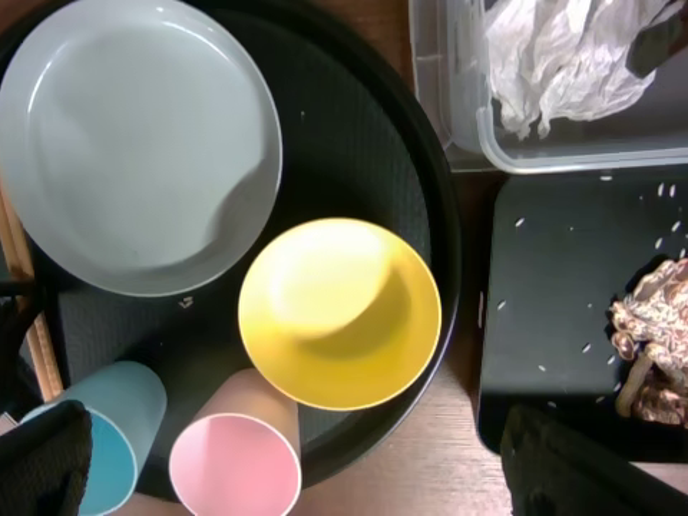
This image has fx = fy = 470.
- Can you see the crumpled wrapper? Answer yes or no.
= Yes.
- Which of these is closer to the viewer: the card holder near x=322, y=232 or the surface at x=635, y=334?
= Not in frame.
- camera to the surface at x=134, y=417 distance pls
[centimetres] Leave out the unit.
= 27.3
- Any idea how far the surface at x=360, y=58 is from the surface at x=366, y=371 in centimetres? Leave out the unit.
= 19.6
